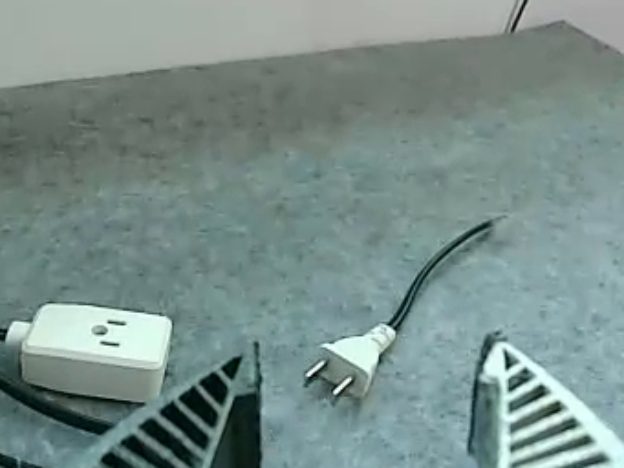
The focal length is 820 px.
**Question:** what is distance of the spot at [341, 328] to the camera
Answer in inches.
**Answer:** Its depth is about 14.4 in.

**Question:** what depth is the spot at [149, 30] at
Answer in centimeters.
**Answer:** It's 54.1 cm away.

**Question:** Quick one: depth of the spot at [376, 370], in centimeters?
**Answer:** It's roughly 33.9 cm from the lens.

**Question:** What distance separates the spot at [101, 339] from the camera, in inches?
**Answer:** The depth is 12.2 in.

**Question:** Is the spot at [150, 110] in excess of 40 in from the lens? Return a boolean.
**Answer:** false

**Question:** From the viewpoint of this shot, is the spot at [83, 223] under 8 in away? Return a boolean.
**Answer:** false

